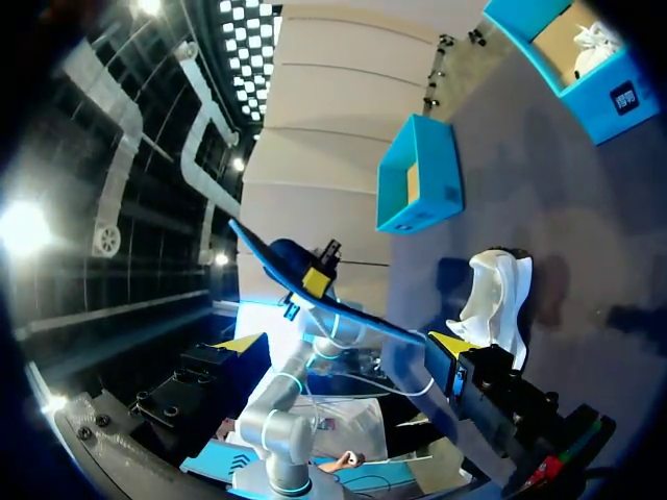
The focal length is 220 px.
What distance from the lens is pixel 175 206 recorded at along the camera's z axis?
158.25 inches

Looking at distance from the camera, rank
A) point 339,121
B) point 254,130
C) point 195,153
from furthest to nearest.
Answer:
point 254,130 > point 195,153 > point 339,121

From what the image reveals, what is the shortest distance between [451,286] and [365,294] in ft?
5.458

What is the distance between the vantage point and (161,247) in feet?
11.889

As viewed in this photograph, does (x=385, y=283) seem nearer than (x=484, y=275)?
No

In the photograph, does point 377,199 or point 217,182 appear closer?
point 377,199

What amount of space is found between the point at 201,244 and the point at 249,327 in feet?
15.830

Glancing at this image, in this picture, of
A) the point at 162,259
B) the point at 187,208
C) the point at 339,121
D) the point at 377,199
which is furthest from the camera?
the point at 187,208

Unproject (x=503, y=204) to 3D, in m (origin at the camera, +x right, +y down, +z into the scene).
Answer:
(0.334, -0.111, 0.378)

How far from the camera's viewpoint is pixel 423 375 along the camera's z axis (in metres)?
0.627

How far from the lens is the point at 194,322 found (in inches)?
188.56

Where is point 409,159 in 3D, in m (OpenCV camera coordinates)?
(0.244, -0.390, 0.806)

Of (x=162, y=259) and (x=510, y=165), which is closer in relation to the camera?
(x=510, y=165)

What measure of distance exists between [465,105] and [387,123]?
6.478ft

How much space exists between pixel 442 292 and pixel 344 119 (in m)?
2.201

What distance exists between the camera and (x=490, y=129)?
1.282ft

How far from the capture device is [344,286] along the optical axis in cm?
215.0

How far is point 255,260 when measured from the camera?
199.0cm

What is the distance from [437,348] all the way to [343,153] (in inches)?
89.15

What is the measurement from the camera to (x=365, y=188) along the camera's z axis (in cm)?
200.3

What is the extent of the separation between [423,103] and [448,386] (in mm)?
2833

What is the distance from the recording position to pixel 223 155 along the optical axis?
526.8 centimetres

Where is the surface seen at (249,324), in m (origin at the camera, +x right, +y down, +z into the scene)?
(-0.914, 0.631, 1.815)
